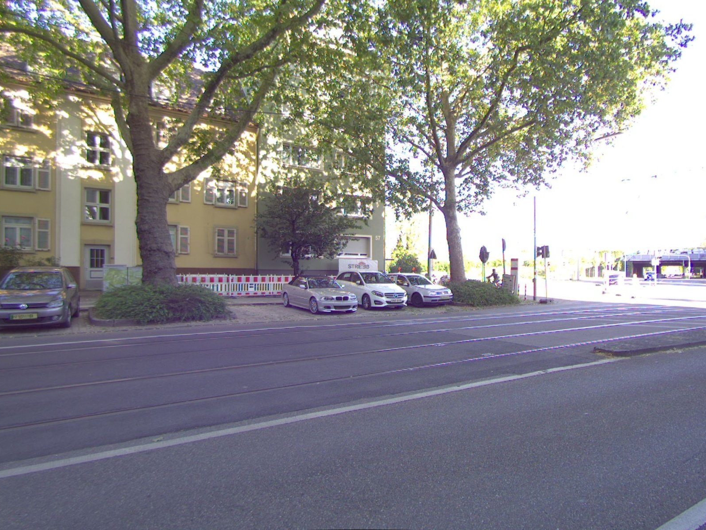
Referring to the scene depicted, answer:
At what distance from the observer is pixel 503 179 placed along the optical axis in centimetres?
3031

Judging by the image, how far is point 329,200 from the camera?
90.6 ft

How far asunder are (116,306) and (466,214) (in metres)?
19.9

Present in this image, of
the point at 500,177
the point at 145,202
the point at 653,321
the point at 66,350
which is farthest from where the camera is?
the point at 500,177

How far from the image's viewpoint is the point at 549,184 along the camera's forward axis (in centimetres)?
2554

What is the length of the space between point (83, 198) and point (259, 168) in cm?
937

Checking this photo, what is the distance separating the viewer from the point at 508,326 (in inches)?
425

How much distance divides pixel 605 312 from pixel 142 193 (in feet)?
51.4

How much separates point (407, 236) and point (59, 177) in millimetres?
48599

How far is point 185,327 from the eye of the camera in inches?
432

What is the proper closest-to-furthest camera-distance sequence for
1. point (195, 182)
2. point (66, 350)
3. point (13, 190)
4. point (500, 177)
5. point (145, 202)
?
point (66, 350) → point (145, 202) → point (13, 190) → point (195, 182) → point (500, 177)

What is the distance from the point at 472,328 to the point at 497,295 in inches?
439

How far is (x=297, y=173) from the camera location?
2752 cm

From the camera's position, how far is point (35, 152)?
22.4 meters

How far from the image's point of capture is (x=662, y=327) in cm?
1057

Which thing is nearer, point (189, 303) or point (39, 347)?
point (39, 347)

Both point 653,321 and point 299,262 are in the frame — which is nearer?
point 653,321

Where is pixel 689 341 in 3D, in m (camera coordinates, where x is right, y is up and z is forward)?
(6.71, -1.46, 8.47)

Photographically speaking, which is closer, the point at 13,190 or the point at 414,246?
the point at 13,190

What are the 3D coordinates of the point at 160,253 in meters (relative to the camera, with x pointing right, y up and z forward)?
(-6.24, 0.36, 14.28)

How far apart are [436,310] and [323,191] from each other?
45.4 ft

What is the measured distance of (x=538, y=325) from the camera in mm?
10869

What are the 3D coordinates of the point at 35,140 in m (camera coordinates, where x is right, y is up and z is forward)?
(-15.98, 6.03, 22.36)
